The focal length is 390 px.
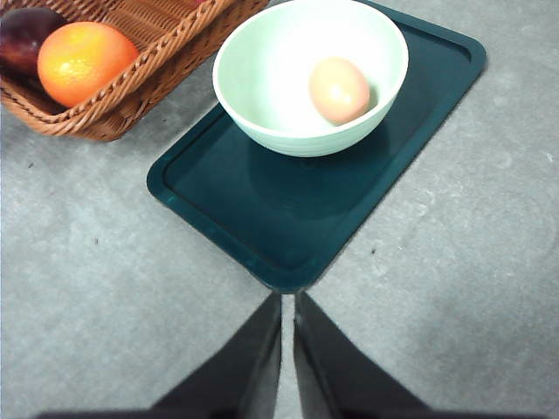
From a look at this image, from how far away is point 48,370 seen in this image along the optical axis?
0.848 ft

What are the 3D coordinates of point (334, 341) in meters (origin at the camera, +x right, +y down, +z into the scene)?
(0.011, 0.030, 0.090)

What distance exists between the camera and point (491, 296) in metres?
0.244

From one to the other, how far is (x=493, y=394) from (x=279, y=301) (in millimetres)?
173

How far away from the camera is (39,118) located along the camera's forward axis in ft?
0.965

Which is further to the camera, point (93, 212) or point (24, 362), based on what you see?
point (93, 212)

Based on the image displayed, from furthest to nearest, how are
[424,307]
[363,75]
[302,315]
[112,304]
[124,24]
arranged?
[124,24]
[363,75]
[112,304]
[424,307]
[302,315]

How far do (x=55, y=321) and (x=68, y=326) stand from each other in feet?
0.038

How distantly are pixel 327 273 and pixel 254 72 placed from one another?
168 millimetres

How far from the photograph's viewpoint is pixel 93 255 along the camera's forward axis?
295mm

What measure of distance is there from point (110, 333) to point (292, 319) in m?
0.122

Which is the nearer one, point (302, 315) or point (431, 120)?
point (302, 315)

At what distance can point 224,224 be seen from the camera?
28.8 cm

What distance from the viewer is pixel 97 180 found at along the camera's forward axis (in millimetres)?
328

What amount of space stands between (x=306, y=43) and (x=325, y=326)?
27.4 centimetres

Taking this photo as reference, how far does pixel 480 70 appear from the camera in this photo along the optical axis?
0.318 meters

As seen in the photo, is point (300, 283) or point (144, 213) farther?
point (144, 213)

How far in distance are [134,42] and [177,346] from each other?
301mm

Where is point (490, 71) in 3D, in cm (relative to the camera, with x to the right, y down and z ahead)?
(16.6, -11.2, 32.5)

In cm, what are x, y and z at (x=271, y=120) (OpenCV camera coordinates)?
(-1.3, -7.1, 31.5)

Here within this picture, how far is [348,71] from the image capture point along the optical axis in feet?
0.947

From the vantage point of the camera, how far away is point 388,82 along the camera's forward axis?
0.278 meters

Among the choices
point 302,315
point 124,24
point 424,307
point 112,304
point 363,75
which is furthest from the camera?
point 124,24
